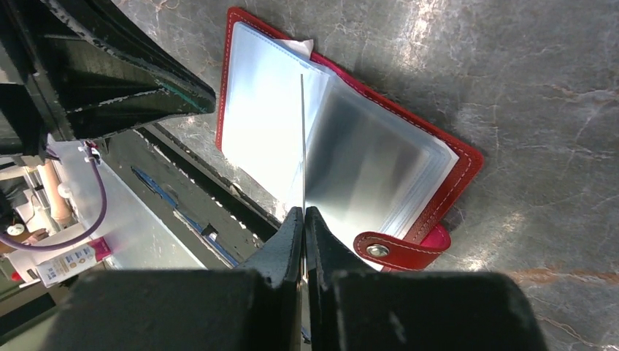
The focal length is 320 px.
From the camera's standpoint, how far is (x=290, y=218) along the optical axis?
125 mm

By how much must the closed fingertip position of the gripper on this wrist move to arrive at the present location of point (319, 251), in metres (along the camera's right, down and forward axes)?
(0.004, 0.004, -0.059)

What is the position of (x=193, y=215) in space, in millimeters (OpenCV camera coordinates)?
(-123, 41, 338)

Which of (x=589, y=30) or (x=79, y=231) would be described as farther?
(x=79, y=231)

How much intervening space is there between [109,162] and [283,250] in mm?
465

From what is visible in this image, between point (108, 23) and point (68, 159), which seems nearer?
point (108, 23)

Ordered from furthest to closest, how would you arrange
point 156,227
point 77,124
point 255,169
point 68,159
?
1. point 68,159
2. point 156,227
3. point 255,169
4. point 77,124

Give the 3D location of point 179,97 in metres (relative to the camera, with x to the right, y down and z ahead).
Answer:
(-0.077, -0.047, 0.187)

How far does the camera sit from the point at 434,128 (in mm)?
133

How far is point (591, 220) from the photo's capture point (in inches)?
4.37

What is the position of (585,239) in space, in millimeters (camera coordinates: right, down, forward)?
(101, 23, 114)

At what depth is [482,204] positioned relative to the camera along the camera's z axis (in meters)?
0.13

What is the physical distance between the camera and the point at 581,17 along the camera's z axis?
0.09 metres

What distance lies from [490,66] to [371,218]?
8.7cm

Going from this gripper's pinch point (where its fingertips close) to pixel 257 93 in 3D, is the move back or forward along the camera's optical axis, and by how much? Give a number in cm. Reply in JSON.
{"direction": "forward", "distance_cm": 3.5}

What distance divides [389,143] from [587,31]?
7.4 centimetres

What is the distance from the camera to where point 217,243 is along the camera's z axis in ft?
1.07

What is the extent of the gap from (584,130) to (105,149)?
50.2cm

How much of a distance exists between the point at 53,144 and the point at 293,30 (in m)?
0.77

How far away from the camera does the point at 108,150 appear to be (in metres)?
0.43

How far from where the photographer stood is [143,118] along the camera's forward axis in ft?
0.61

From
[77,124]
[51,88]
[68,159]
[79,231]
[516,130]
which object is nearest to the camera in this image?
[516,130]

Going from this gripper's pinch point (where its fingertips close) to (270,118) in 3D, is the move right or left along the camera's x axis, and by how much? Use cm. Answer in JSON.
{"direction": "left", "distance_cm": 2.1}

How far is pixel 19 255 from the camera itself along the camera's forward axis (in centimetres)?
77.6

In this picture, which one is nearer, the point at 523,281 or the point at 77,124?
the point at 523,281

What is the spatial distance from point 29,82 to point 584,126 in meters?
0.21

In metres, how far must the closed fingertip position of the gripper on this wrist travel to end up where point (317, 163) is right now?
0.04
